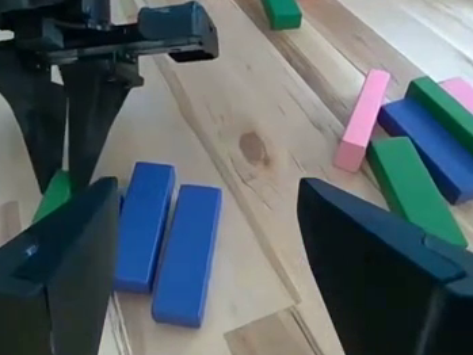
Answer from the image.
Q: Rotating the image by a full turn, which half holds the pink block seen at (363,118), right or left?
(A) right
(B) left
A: (A)
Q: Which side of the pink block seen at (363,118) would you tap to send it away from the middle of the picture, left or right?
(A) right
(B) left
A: (B)
